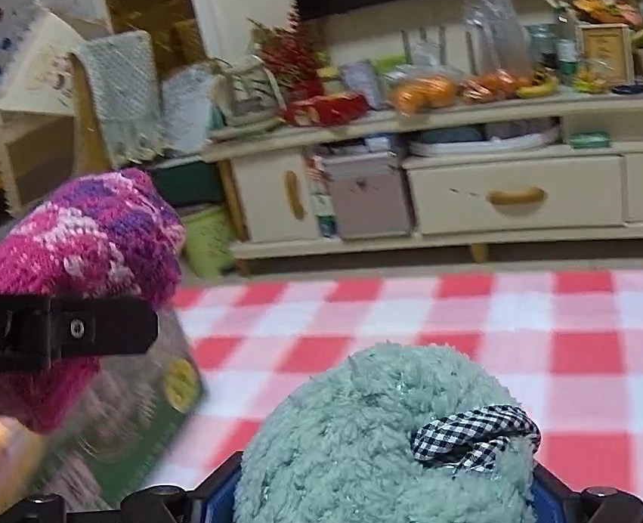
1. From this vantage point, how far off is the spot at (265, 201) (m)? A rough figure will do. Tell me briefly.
I'd say 1.6 meters.
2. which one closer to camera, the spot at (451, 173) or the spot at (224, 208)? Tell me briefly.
The spot at (451, 173) is closer to the camera.
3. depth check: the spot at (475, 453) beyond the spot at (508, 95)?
nope
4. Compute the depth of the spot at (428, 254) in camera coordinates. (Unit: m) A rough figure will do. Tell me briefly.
I'd estimate 1.5 meters.
